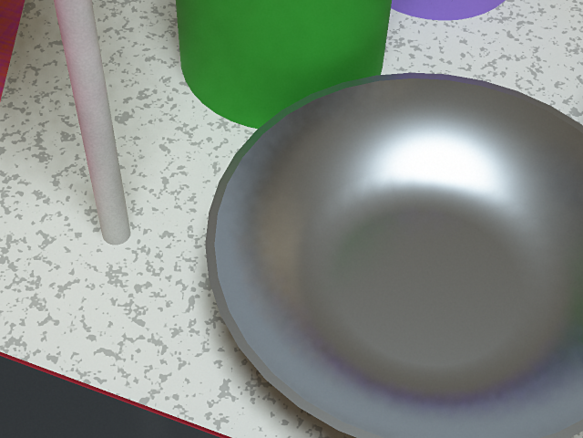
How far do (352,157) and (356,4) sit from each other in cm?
5.6

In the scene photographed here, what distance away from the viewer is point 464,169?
38.1 centimetres

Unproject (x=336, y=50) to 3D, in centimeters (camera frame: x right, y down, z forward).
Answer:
(1.7, -6.2, 37.3)

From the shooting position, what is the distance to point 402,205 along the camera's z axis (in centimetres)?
37.5

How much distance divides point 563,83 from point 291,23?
131mm

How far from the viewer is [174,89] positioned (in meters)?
0.413

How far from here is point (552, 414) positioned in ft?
1.017

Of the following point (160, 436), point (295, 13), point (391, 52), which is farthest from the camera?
point (391, 52)

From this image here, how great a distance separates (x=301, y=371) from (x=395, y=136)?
0.106 metres

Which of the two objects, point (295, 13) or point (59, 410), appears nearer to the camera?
point (59, 410)

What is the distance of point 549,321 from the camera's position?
1.137 feet

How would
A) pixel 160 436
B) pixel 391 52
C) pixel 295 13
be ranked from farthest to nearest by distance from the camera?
pixel 391 52
pixel 295 13
pixel 160 436

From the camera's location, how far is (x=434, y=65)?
426mm

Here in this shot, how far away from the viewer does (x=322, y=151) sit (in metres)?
0.374

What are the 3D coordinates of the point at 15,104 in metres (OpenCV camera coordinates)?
(-0.110, -0.046, 0.406)

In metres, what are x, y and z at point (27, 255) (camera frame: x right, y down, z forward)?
(-0.094, 0.013, 0.362)

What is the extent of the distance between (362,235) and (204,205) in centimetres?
6.0

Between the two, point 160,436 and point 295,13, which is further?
point 295,13

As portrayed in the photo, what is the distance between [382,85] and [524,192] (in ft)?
0.215

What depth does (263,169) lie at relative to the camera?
1.180ft

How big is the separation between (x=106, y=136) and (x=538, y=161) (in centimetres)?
15.8

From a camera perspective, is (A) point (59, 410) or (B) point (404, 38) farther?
(B) point (404, 38)

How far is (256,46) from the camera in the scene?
366 millimetres
